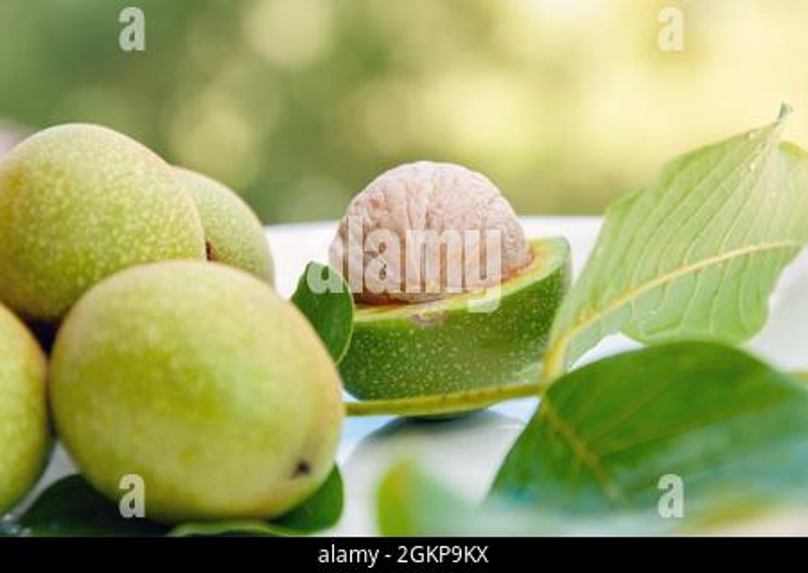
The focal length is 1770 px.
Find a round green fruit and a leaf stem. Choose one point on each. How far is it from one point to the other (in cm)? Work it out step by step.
Round green fruit: at (194, 394), depth ≈ 28.4 cm
Leaf stem: at (446, 401), depth ≈ 32.0 cm
Difference across the image ≈ 4.1 cm
Depth difference = 32.0 - 28.4 = 3.6 cm
Distance = sqrt(difference across the image^2 + depth difference^2) = sqrt(4.1^2 + 3.6^2) = 5.5 cm
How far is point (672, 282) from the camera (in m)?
0.335
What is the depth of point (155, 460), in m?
0.286
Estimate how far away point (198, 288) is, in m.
0.294
